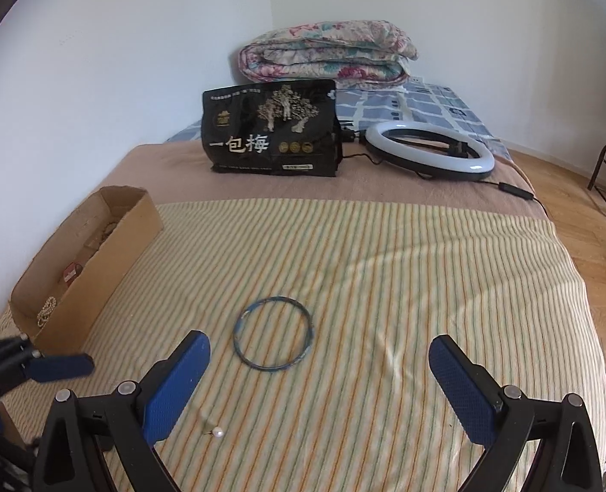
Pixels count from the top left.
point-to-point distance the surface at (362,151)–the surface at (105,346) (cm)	48
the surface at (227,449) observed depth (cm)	15
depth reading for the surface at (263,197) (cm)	37
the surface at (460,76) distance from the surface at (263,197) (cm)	147
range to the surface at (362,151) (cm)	45
